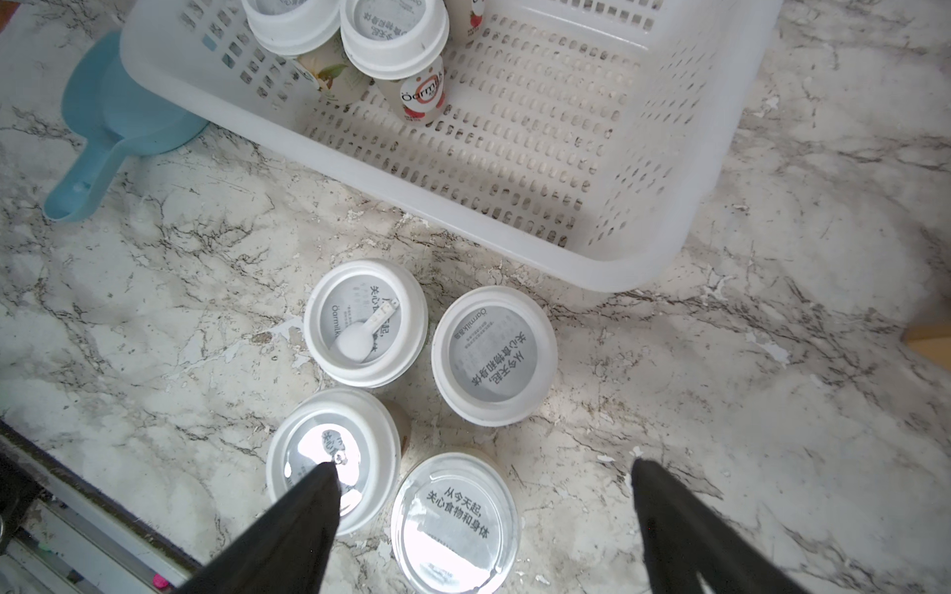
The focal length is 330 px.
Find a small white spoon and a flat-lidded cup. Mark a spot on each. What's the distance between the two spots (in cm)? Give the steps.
Small white spoon: pixel (365, 329), depth ≈ 19.3 cm
Flat-lidded cup: pixel (456, 519), depth ≈ 18.2 cm
Difference in the image plane ≈ 10.9 cm
Depth difference = 19.3 − 18.2 = 1.1 cm
Straight-line distance = √(difference in the image plane² + depth difference²) = √(10.9² + 1.1²) = 11.0 cm
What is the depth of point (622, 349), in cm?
24.7
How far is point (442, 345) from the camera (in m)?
0.18
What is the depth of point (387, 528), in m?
0.24
